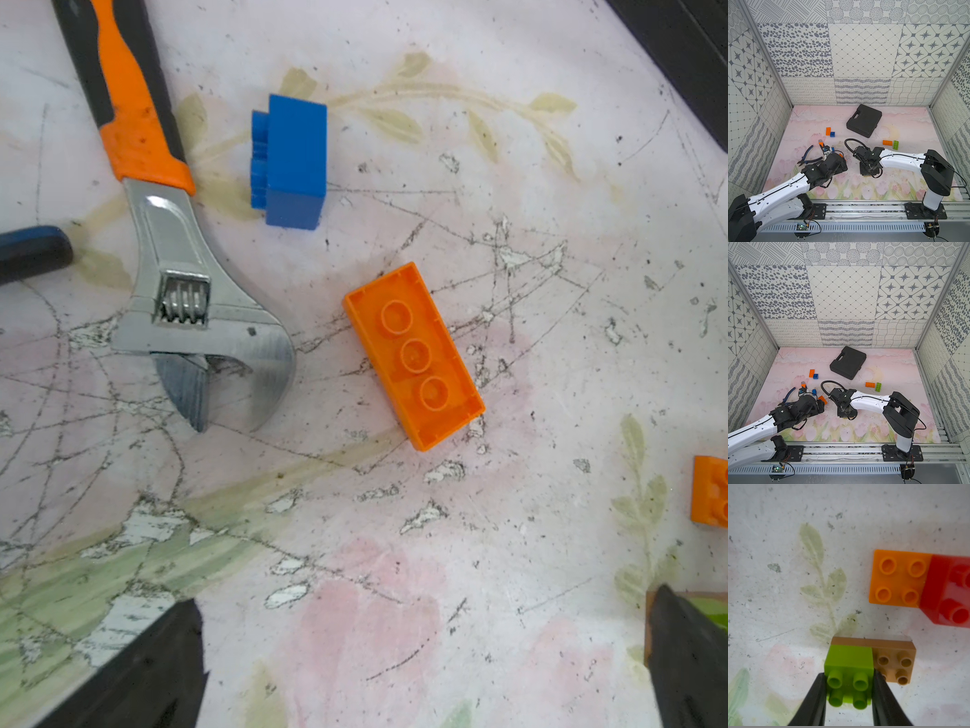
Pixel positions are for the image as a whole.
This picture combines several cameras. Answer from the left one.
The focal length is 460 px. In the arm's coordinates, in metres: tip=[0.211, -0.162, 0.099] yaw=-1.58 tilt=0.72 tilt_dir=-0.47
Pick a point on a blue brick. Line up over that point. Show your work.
Blue brick: pixel (288, 161)
Where the gripper would land: (345, 545)
Offset right in the image ~ -0.028 m
Offset up in the image ~ 0.122 m
Image right, in the arm's axes = (cos(yaw), sin(yaw)) = (cos(-1.58), sin(-1.58)) = (-0.009, -1.000)
Image up, in the arm's axes = (-sin(yaw), cos(yaw)) = (1.000, -0.009)
Move = offset right * image right + offset up * image up = -0.028 * (-0.009, -1.000) + 0.122 * (1.000, -0.009) = (0.122, 0.027) m
Goal = tip + move = (0.211, -0.162) + (0.122, 0.027) = (0.333, -0.135) m
Length of the move = sqrt(0.122**2 + 0.027**2) = 0.125 m
Lined up to begin with (within 0.02 m)? 0.125 >= 0.02, so no
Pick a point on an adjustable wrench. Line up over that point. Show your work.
Adjustable wrench: pixel (207, 335)
Where the gripper would land: (345, 545)
Offset right in the image ~ -0.051 m
Offset up in the image ~ 0.070 m
Image right, in the arm's axes = (cos(yaw), sin(yaw)) = (cos(-1.58), sin(-1.58)) = (-0.009, -1.000)
Image up, in the arm's axes = (-sin(yaw), cos(yaw)) = (1.000, -0.009)
Move = offset right * image right + offset up * image up = -0.051 * (-0.009, -1.000) + 0.070 * (1.000, -0.009) = (0.070, 0.050) m
Goal = tip + move = (0.211, -0.162) + (0.070, 0.050) = (0.281, -0.112) m
Length of the move = sqrt(0.070**2 + 0.050**2) = 0.086 m
Lined up to begin with (within 0.02 m)? 0.086 >= 0.02, so no
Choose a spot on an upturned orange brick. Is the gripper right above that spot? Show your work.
Upturned orange brick: pixel (414, 357)
Where the gripper would land: (345, 545)
Offset right in the image ~ 0.023 m
Offset up in the image ~ 0.067 m
Image right, in the arm's axes = (cos(yaw), sin(yaw)) = (cos(-1.58), sin(-1.58)) = (-0.009, -1.000)
Image up, in the arm's axes = (-sin(yaw), cos(yaw)) = (1.000, -0.009)
Move = offset right * image right + offset up * image up = 0.023 * (-0.009, -1.000) + 0.067 * (1.000, -0.009) = (0.067, -0.024) m
Goal = tip + move = (0.211, -0.162) + (0.067, -0.024) = (0.278, -0.186) m
Length of the move = sqrt(0.067**2 + (-0.024)**2) = 0.071 m
Lined up (within 0.02 m)? 0.071 >= 0.02, so no
